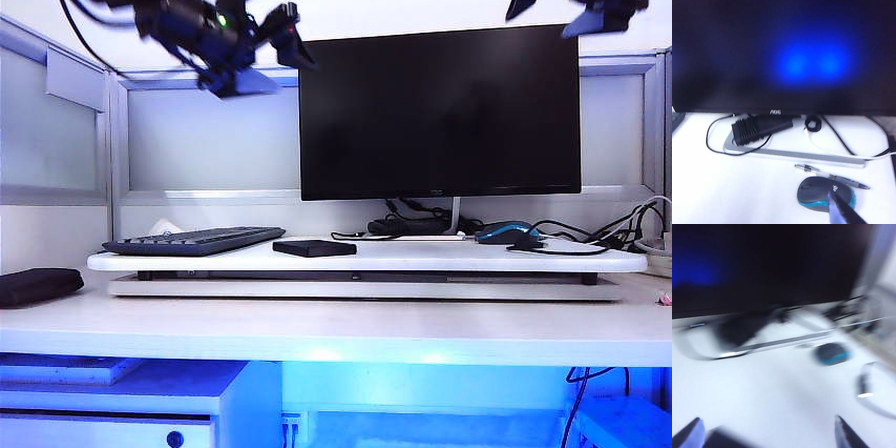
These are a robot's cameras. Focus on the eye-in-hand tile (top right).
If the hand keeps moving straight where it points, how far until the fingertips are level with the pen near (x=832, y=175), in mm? Roughly 237 millimetres.
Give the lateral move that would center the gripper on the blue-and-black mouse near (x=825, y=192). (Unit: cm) Right 10.9 centimetres.
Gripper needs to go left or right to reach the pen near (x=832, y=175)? Right.
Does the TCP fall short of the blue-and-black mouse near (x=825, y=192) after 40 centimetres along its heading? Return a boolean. False
